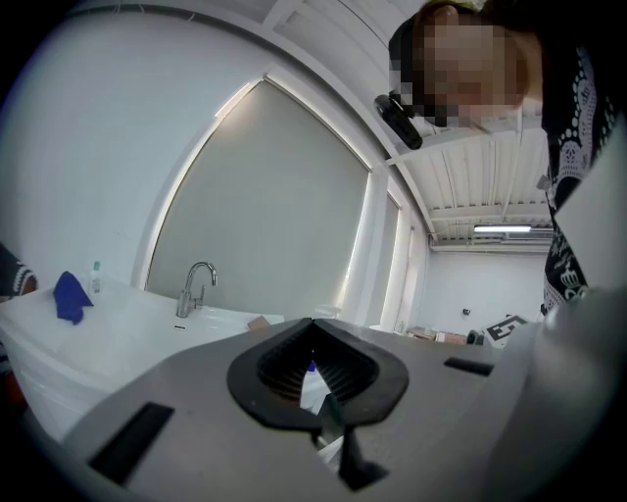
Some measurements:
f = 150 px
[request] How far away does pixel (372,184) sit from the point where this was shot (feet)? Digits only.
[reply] 5.5
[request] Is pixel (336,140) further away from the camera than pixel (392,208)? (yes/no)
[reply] No.
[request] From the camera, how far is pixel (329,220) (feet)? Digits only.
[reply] 4.2
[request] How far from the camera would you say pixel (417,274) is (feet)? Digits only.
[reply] 8.8
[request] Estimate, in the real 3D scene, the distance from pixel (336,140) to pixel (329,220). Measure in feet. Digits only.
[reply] 2.9
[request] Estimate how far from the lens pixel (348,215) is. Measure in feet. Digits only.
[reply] 4.8
